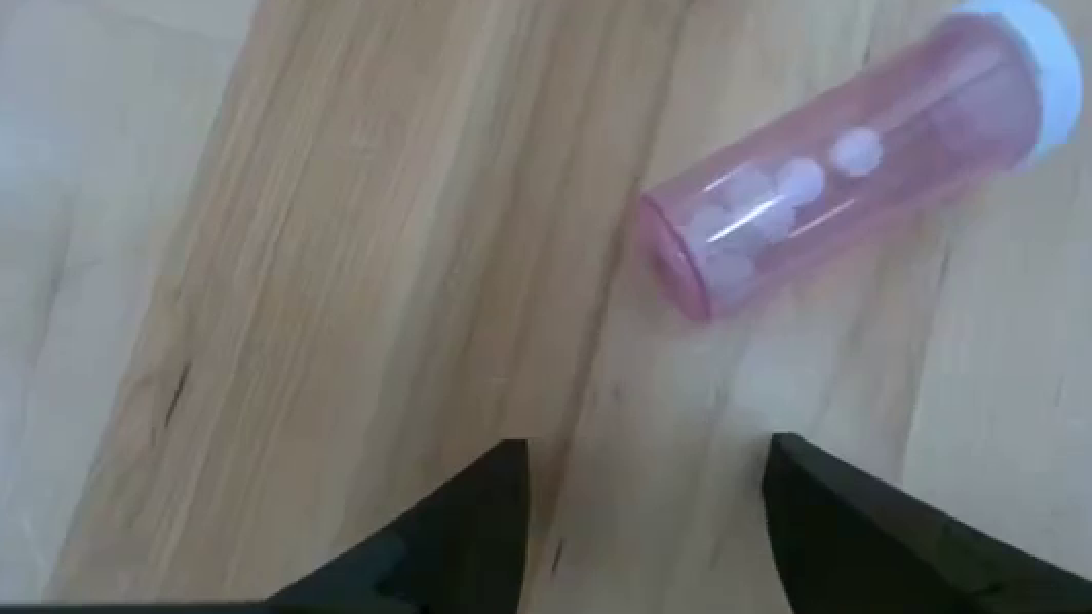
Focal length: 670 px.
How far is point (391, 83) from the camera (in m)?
0.113
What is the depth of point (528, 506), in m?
0.102
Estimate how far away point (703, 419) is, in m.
0.106
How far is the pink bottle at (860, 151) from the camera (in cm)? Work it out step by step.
Actual size: about 2.5 cm
Endpoints: (825, 92), (902, 221)
Size in the image = sqrt((902 - 825)^2 + (221 - 92)^2) = 150 px
Distance = focal length * actual size / size in the image = 670 * 2.5 / 150 = 11.2 cm
